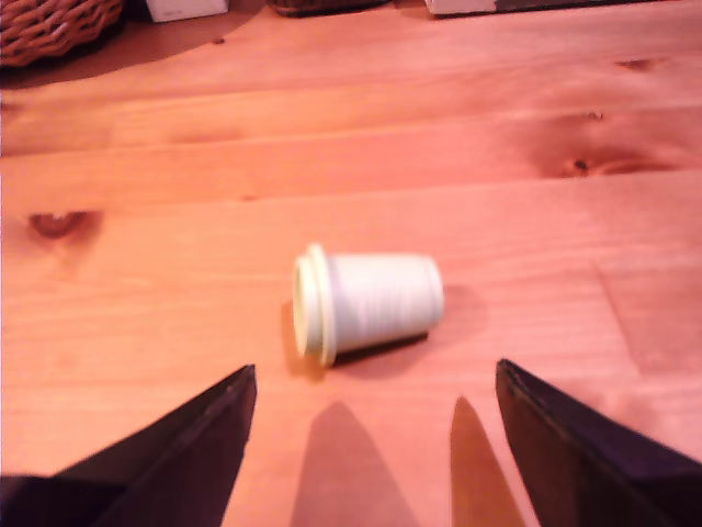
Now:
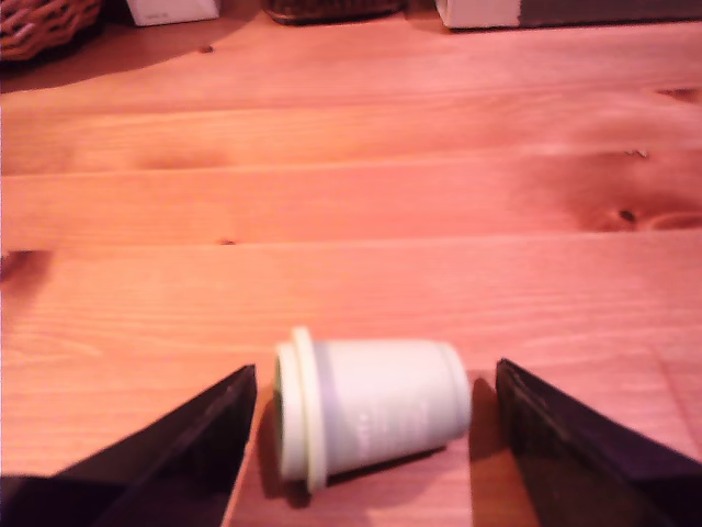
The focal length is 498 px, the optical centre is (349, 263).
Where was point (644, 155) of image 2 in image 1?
[599, 116]
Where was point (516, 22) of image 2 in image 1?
[493, 7]
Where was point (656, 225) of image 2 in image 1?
[604, 171]
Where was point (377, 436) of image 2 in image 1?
[373, 319]
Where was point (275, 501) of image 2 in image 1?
[298, 378]
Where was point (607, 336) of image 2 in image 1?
[557, 256]
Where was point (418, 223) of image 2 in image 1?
[407, 178]
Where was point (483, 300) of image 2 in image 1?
[459, 234]
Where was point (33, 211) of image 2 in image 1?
[82, 180]
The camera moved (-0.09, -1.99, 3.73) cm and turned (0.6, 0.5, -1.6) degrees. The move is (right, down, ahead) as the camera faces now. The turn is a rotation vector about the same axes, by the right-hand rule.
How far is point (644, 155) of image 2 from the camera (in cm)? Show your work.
Same point in image 1: (599, 116)
Lens distortion: small
Corrected for the turn = (599, 116) rotated by (-0.6, -0.5, 1.6) degrees = (597, 129)
Disparity in x = 597 - 644 = -47 px
Pixels from centre = 597 - 349 = 248 px
Depth = (focal length × move right - pixels from centre × move ahead) / disparity = (498 × (-0.09) - 248 × 3.73) / (-47) = (-44.82 - 925.04) / (-47) = -969.86 / (-47) = 20.6 cm
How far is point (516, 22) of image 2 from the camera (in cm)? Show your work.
Same point in image 1: (493, 7)
Lens distortion: small
Corrected for the turn = (493, 7) rotated by (-0.6, -0.5, 1.6) degrees = (495, 18)
Disparity in x = 495 - 516 = -21 px
Pixels from centre = 495 - 349 = 146 px
Depth = (focal length × move right - pixels from centre × move ahead) / disparity = (498 × (-0.09) - 146 × 3.73) / (-21) = (-44.82 - 544.58) / (-21) = -589.4 / (-21) = 28.1 cm
